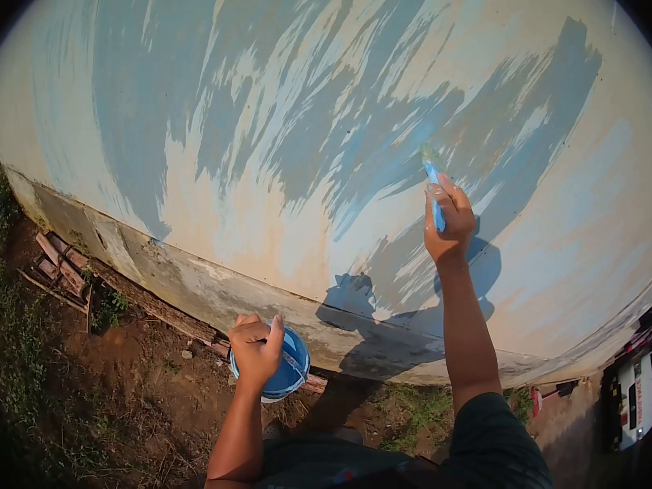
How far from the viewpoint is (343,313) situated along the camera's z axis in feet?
2.881

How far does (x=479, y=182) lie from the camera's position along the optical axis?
445mm

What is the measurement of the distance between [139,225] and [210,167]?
1.756ft

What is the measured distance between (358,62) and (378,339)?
96.5 centimetres

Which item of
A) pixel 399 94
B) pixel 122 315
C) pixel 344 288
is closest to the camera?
pixel 399 94

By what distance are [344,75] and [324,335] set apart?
957mm

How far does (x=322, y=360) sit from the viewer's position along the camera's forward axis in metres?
1.274

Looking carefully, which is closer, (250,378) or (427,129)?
(250,378)

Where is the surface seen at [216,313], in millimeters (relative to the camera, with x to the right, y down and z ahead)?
(-551, 343, 1139)

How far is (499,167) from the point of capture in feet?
1.342

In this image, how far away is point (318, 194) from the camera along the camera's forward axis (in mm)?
562

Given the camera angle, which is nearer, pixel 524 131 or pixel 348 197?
pixel 524 131

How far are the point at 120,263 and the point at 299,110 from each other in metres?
1.441

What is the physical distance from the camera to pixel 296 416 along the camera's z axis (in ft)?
3.845

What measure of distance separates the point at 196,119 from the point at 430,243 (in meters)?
0.551

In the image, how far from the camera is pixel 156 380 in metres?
1.059

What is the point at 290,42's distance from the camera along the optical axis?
13.08 inches

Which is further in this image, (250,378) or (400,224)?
(400,224)

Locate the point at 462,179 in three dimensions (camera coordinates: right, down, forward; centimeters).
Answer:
(28.2, -13.7, 45.3)

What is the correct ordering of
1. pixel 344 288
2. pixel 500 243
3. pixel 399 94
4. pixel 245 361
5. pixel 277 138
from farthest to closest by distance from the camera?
pixel 344 288 > pixel 500 243 > pixel 277 138 > pixel 399 94 > pixel 245 361

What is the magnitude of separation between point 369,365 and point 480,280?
32.68 inches

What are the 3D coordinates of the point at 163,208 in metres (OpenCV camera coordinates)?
(-0.541, -0.124, 0.703)

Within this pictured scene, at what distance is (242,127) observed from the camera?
1.549 ft
